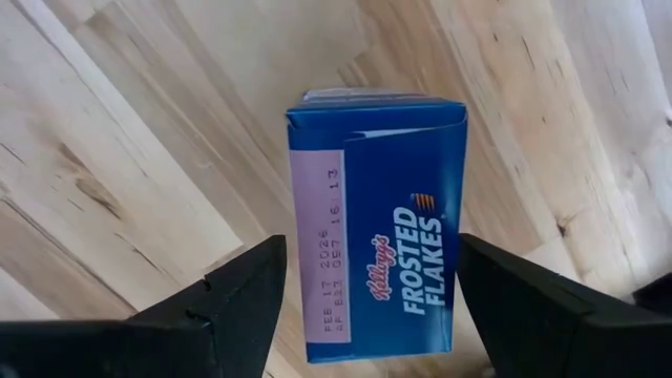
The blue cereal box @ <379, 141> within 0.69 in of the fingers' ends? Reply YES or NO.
NO
